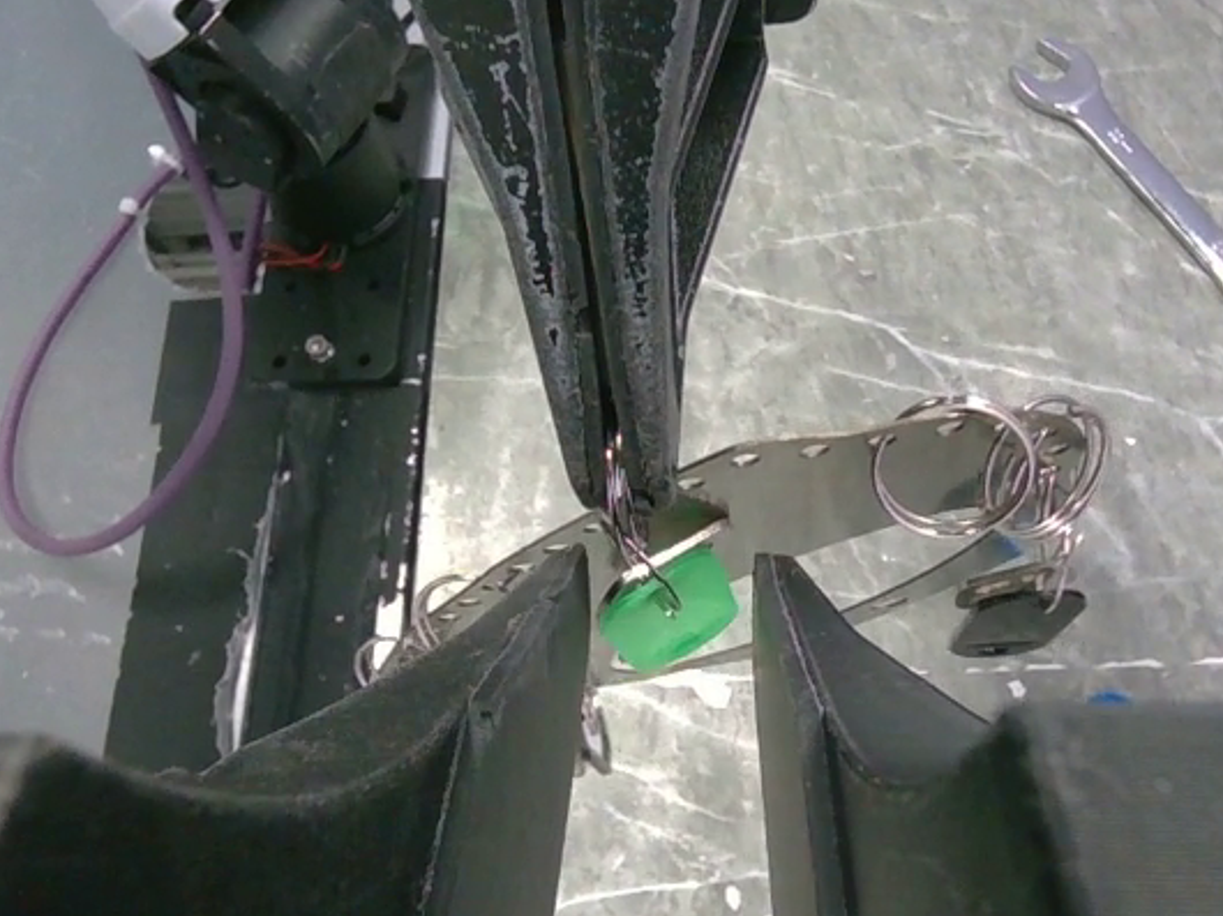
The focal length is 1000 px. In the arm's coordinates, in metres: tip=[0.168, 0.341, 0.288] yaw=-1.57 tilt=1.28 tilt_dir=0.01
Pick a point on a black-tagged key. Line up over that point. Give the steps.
Black-tagged key: pixel (1014, 624)
Where the gripper would land: (708, 772)
Offset right in the image ~ 0.124 m
Offset up in the image ~ 0.057 m
Image right, in the arm's axes = (cos(yaw), sin(yaw)) = (cos(-1.57), sin(-1.57)) = (0.001, -1.000)
Image up, in the arm's axes = (-sin(yaw), cos(yaw)) = (1.000, 0.001)
Move = offset right * image right + offset up * image up = 0.124 * (0.001, -1.000) + 0.057 * (1.000, 0.001) = (0.057, -0.124) m
Target = tip + move = (0.168, 0.341) + (0.057, -0.124) = (0.225, 0.217) m
Distance to move = sqrt(0.057**2 + (-0.124)**2) = 0.136 m
Lined up before the move (within 0.02 m)? 0.136 >= 0.02, so no
